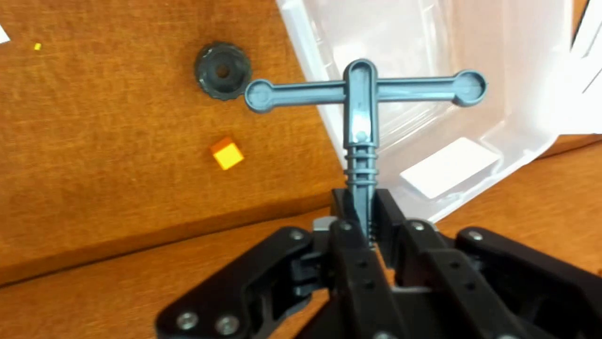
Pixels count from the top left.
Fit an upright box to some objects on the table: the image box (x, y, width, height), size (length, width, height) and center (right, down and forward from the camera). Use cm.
small yellow orange cube: [210, 137, 34, 33]; [2.8, 2.8, 2.3]; [-8.8, -2.1, 40.8] cm
white paper: [400, 137, 99, 62]; [11.8, 2.8, 8.4]; [19.4, -1.3, 49.2] cm

